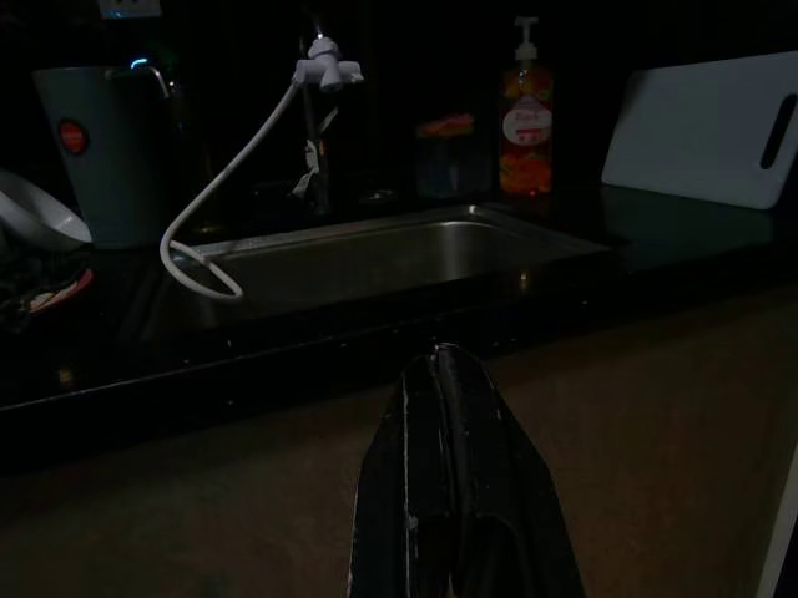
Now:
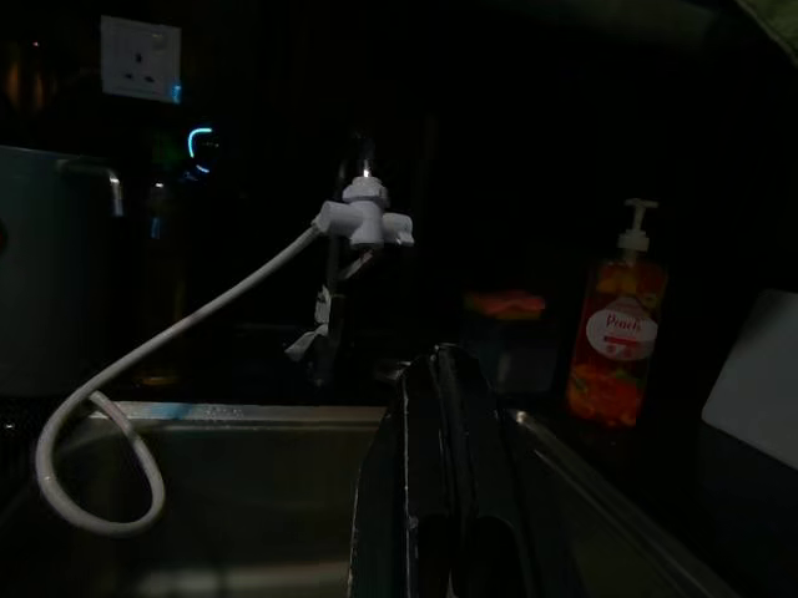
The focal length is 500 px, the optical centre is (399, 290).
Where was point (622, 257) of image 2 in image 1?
[520, 66]
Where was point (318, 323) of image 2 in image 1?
[310, 167]
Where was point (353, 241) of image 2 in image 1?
[322, 84]
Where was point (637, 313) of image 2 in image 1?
[535, 106]
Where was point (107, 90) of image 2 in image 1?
[105, 16]
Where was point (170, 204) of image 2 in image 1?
[185, 101]
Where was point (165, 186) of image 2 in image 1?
[175, 84]
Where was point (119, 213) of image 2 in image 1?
[166, 96]
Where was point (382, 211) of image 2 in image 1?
[337, 60]
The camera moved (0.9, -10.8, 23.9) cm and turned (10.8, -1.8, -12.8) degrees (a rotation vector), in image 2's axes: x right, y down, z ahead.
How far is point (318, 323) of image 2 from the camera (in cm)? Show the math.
Match in image 1: (310, 167)
Lens distortion: small
With the camera's turn undone = (310, 167) rotated by (-10.8, 1.8, 12.8) degrees = (347, 249)
Shift in y = 249 − 323 = -74 px
Pixels from centre = 249 − 290 = -41 px
Depth = (focal length × move down − pixels from centre × move ahead) / shift = (500 × (-10.8) − (-41) × 23.9) / (-74) = (-5400 − (-979.9)) / (-74) = -4420.1 / (-74) = 59.7 cm
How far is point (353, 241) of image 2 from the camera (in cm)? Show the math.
Match in image 1: (322, 84)
Lens distortion: small
With the camera's turn undone = (322, 84) rotated by (-10.8, 1.8, 12.8) degrees = (376, 178)
Shift in y = 178 − 241 = -63 px
Pixels from centre = 178 − 290 = -112 px
Depth = (focal length × move down − pixels from centre × move ahead) / shift = (500 × (-10.8) − (-112) × 23.9) / (-63) = (-5400 − (-2676.8)) / (-63) = -2723.2 / (-63) = 43.2 cm
